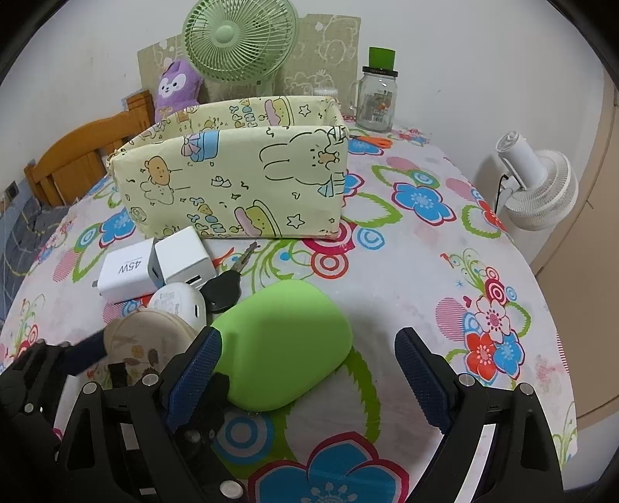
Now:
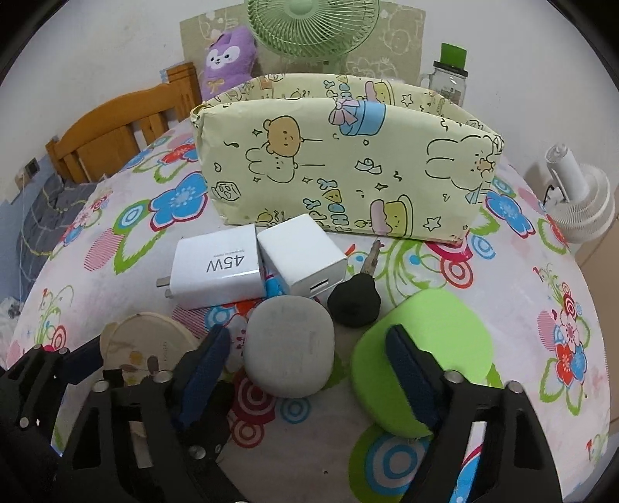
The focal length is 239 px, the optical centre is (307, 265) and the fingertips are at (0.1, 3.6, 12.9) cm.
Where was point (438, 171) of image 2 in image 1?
[278, 174]
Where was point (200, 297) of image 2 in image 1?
[116, 293]
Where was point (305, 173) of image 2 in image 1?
[180, 195]
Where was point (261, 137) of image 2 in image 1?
[146, 174]
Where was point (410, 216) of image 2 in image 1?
[270, 217]
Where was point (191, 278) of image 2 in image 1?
[109, 279]
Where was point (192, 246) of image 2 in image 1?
[114, 257]
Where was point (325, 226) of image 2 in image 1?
[210, 234]
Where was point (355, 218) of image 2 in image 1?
[228, 225]
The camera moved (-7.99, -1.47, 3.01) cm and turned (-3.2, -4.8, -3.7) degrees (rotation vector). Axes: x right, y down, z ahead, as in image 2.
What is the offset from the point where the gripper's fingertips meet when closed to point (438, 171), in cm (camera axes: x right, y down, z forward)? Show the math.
In image 1: (278, 174)
Lens distortion: too large to triangulate
Depth ≈ 11.8 cm
Right of the camera ≈ 7.7 cm
Down from the camera ≈ -5.5 cm
From the fingertips = (right, down, depth) - fingertips = (7.7, -5.5, 11.8) - (0.1, 3.6, 12.9) = (7.6, -9.1, -1.1) cm
Between the fingers? no
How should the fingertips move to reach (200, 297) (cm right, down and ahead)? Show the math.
In image 1: (116, 293)
Lens distortion: too large to triangulate
Depth ≈ 13.0 cm
Right of the camera ≈ -6.3 cm
Down from the camera ≈ 1.9 cm
From the fingertips = (right, down, depth) - fingertips = (-6.3, 1.9, 13.0) - (0.1, 3.6, 12.9) = (-6.4, -1.7, 0.1) cm
Between the fingers? no
